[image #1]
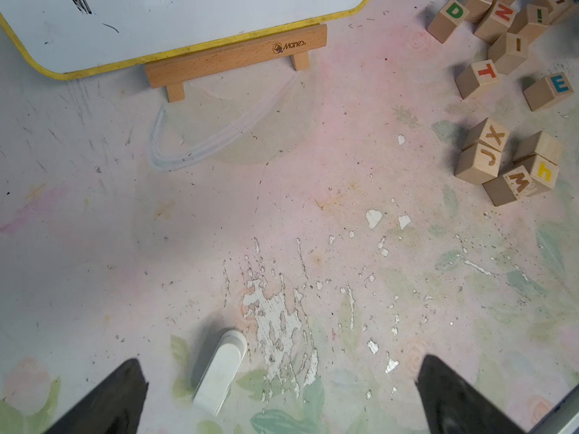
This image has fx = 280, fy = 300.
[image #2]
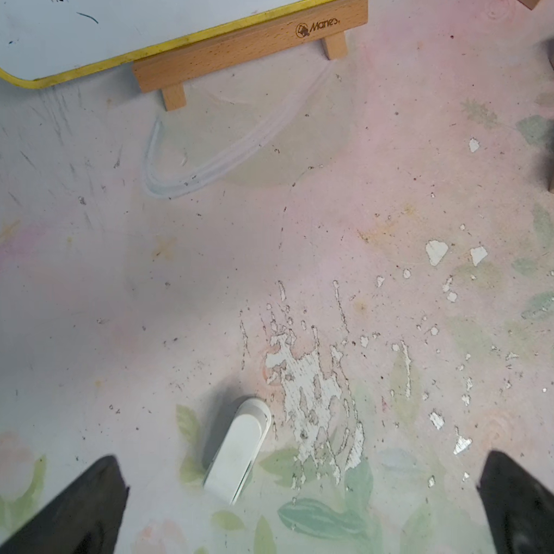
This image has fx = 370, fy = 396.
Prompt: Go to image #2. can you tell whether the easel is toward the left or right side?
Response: Left

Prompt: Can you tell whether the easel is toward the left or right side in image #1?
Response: Left

